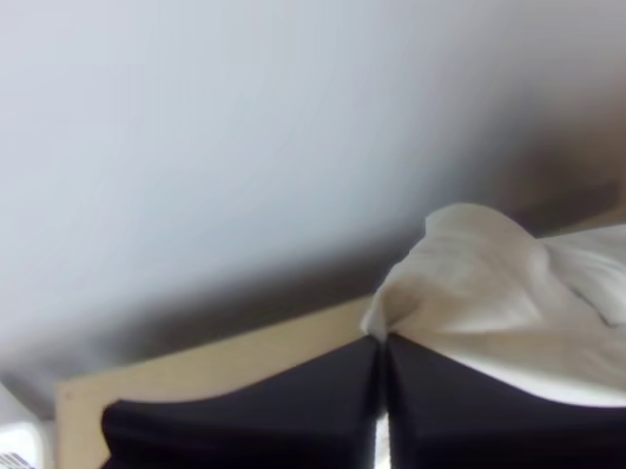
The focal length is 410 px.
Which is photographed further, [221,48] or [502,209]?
[502,209]

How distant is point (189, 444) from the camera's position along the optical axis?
4.1cm

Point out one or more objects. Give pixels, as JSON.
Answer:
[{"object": "shirt", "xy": [552, 304]}]

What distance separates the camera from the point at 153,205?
57.4 cm

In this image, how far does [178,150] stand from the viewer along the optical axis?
1.746ft

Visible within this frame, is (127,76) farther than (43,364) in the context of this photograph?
No

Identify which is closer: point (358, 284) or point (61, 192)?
point (61, 192)

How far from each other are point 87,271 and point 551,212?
0.94 meters

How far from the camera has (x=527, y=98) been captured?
604 mm

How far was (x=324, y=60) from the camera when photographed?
19.74 inches

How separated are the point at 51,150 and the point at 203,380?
373 mm

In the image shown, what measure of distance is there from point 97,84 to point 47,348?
0.56 metres

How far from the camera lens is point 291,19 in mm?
457

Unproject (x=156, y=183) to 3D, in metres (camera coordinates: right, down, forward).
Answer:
(-0.227, -0.073, 0.553)

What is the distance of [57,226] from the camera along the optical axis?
0.55 metres

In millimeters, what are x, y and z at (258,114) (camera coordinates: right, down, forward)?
(-76, -160, 530)

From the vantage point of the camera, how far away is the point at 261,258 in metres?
0.68

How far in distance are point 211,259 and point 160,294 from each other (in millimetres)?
119
